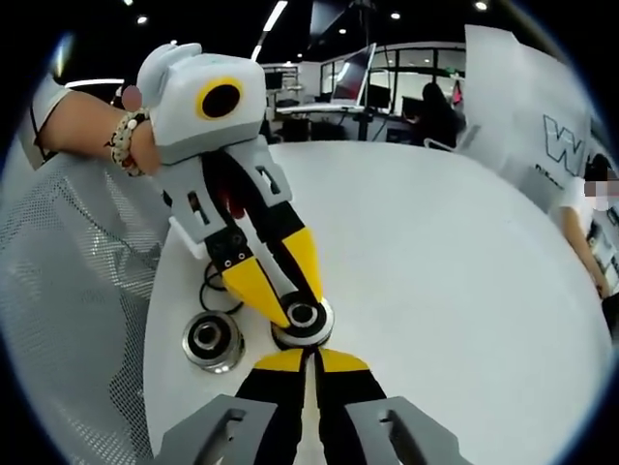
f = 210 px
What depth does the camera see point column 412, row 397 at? 3.8 inches.
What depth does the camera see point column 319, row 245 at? 8.0 inches.
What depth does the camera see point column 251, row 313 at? 5.7 inches.
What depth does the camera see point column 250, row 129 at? 4.6 inches.
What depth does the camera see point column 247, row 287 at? 4.1 inches.
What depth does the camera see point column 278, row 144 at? 19.8 inches.
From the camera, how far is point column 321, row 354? 3.8 inches.
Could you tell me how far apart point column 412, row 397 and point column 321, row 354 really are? 3.0 inches.
